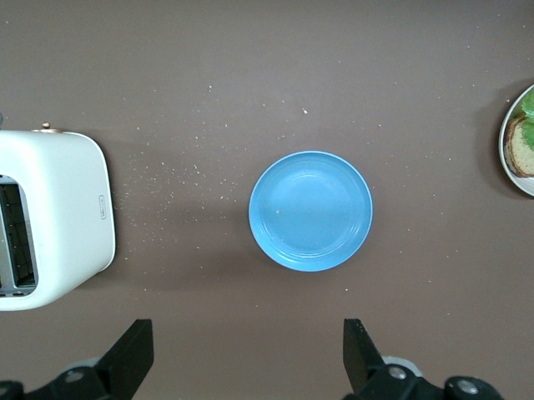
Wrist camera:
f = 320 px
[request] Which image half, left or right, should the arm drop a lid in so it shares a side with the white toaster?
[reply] left
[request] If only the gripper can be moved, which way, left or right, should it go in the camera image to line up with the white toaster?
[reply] left
